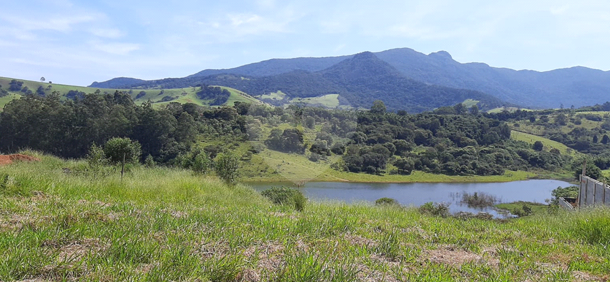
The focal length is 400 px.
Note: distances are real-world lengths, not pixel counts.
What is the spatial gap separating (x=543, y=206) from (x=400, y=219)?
4040 centimetres

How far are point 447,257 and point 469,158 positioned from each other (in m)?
69.6

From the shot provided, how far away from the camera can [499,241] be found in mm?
4627

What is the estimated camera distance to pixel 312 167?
2959 centimetres

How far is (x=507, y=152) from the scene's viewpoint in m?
72.7

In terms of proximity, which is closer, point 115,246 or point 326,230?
point 115,246

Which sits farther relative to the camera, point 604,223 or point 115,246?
point 604,223

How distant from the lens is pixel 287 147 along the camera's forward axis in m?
27.2

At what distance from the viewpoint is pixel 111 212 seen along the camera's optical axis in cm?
449

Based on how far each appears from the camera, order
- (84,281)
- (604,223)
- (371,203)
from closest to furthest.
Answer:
(84,281), (604,223), (371,203)

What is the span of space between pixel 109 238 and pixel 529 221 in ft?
24.0

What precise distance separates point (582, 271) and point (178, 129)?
161ft

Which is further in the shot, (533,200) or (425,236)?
(533,200)

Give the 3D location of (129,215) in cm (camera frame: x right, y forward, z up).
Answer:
(-189, 430, -80)

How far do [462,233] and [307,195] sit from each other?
326 inches

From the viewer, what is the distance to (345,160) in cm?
5241

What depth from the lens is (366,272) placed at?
3.06 metres

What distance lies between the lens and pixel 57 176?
7.55m

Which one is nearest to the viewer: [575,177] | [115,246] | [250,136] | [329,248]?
[115,246]

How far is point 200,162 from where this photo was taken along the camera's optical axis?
1749cm

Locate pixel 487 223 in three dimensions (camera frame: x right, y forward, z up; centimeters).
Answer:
(285, 629, -129)

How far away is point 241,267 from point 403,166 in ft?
195

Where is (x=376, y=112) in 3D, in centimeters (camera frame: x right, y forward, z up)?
(1308, 7373, 514)
